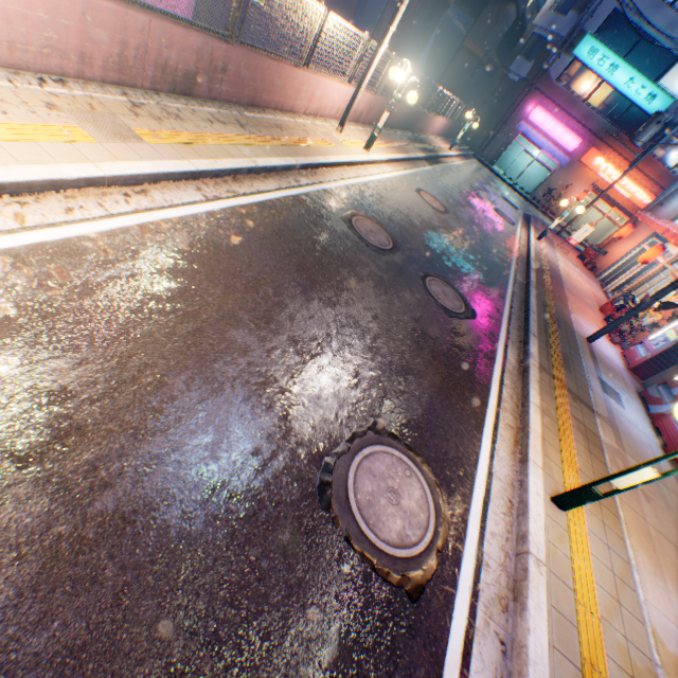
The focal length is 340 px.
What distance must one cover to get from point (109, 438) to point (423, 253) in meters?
7.34

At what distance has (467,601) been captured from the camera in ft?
10.1

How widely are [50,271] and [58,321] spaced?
0.58 meters

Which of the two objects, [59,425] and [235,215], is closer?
[59,425]

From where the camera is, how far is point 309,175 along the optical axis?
759 centimetres

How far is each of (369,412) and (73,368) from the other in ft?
9.25

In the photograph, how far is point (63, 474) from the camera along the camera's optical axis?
2.21 m

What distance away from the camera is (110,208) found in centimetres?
388

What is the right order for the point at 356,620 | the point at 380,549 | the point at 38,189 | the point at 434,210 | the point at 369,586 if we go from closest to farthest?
the point at 356,620
the point at 369,586
the point at 380,549
the point at 38,189
the point at 434,210

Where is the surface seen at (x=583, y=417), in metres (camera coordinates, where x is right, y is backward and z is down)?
(4.59, -6.37, 1.48)

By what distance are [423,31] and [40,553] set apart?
812 inches

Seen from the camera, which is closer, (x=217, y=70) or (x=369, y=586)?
(x=369, y=586)

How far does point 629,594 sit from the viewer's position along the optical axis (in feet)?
12.9

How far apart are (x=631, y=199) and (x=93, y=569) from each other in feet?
123

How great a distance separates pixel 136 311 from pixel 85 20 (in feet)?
13.9

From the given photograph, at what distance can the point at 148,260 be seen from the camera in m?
3.71

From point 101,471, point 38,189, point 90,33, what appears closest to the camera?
point 101,471

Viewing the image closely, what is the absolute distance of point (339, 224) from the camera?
22.3 feet

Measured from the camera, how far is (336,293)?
16.9 ft

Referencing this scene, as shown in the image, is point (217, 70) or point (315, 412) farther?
point (217, 70)

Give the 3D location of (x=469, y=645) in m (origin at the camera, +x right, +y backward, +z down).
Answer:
(1.10, -2.84, 2.57)

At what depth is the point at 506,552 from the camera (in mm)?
3652

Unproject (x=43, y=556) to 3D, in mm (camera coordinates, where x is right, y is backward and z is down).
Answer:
(-1685, -1936, 1243)
